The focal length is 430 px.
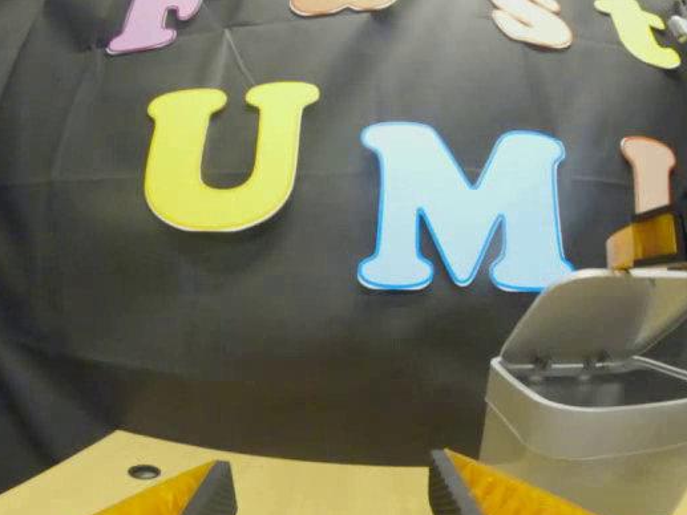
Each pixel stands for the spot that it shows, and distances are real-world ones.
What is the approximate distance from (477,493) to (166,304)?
2.400ft

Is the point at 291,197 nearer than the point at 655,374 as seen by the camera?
No

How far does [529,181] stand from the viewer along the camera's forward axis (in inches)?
28.01

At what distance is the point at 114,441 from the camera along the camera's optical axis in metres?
0.71

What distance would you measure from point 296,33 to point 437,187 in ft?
1.64

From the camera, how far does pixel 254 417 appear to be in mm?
727

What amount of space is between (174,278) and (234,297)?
4.89 inches

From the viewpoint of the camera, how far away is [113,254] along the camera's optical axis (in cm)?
74.3

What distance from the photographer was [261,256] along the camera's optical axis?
74.7cm

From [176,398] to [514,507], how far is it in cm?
77.7

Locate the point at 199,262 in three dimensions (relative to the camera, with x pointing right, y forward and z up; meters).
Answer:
(-0.262, 0.746, -0.008)

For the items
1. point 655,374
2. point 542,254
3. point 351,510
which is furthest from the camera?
point 542,254

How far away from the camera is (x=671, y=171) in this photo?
69.4 cm

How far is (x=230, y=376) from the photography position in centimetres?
72.6

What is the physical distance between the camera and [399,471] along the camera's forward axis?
69.7 cm

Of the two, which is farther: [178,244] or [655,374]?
[178,244]

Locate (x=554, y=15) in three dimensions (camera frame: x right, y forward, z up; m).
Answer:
(0.498, 0.751, 0.648)
